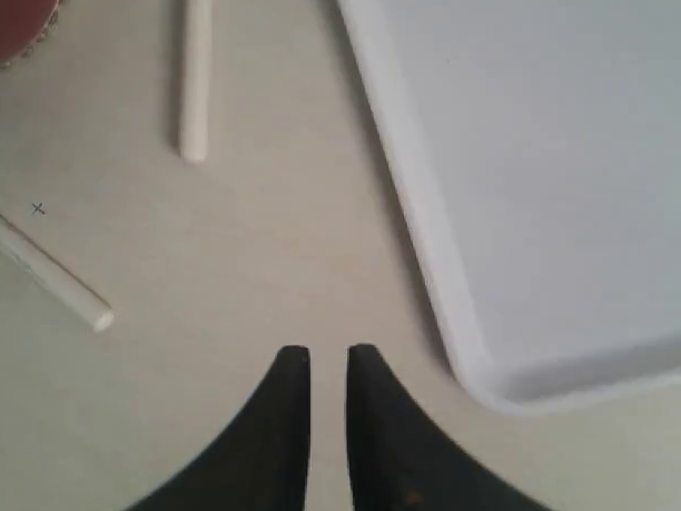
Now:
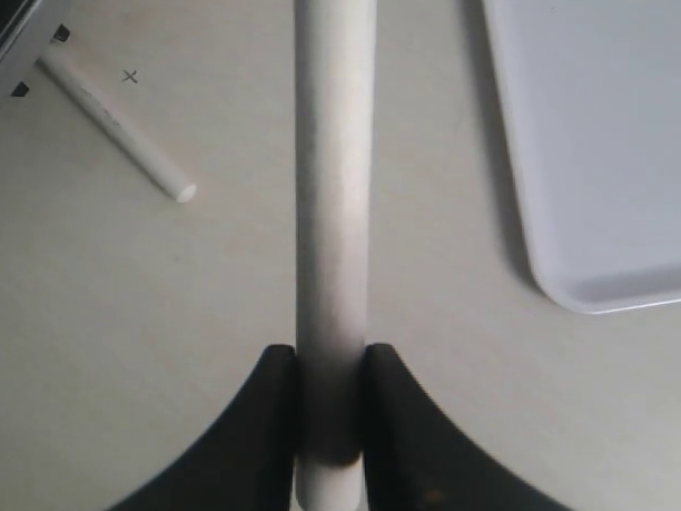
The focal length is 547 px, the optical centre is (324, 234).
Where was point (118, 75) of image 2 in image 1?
[27, 208]
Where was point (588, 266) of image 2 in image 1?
[513, 353]
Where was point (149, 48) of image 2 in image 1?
[48, 178]
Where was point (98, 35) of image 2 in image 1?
[2, 172]
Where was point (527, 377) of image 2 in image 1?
hidden
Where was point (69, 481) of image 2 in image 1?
out of view
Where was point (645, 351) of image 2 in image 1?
[588, 439]
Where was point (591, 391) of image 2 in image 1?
[531, 483]
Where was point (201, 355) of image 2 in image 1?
[145, 468]
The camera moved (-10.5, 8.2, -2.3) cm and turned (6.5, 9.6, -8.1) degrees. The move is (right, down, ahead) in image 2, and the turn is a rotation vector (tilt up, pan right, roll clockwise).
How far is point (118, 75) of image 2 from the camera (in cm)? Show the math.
Match in image 1: (27, 208)
Lens distortion: small
With the camera's turn undone = (27, 208) rotated by (-6.5, -9.6, 8.1) degrees = (-100, 217)
Disparity in x = -100 − 118 = -218 px
Pixels from centre = -100 − 324 = -424 px
Depth = (focal length × move right − pixels from centre × move ahead) ÷ disparity = (547 × (-10.5) − (-424) × (-2.3)) ÷ (-218) = (-5743.5 − 975.2) ÷ (-218) = -6718.7 ÷ (-218) = 30.8 cm
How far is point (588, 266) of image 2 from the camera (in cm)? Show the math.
Match in image 1: (513, 353)
Lens distortion: small
With the camera's turn undone = (513, 353) rotated by (-6.5, -9.6, 8.1) degrees = (397, 433)
Disparity in x = 397 − 588 = -191 px
Pixels from centre = 397 − 324 = 73 px
Depth = (focal length × move right − pixels from centre × move ahead) ÷ disparity = (547 × (-10.5) − 73 × (-2.3)) ÷ (-191) = (-5743.5 − (-167.9)) ÷ (-191) = -5575.6 ÷ (-191) = 29.2 cm
